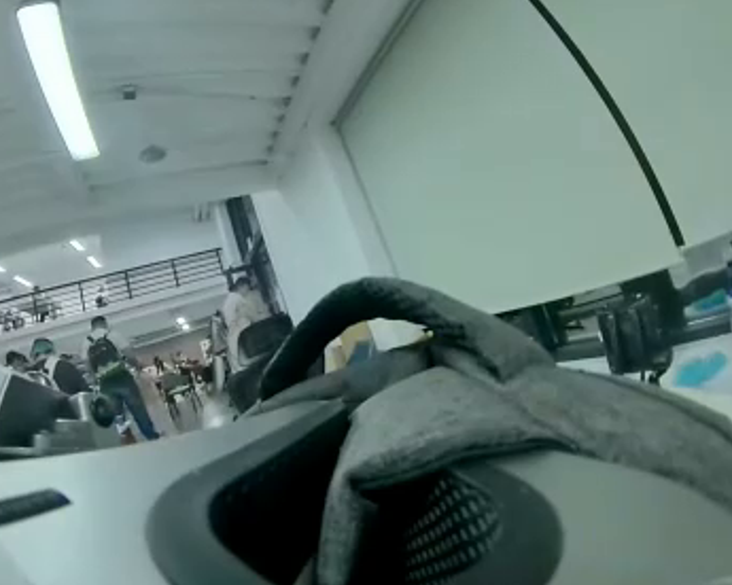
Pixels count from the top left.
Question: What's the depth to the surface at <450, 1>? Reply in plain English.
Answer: Roughly 1.21 m.

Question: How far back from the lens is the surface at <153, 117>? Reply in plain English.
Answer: About 1.86 m.

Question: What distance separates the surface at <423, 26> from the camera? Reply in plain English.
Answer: The camera is 1.41 m from the surface at <423, 26>.

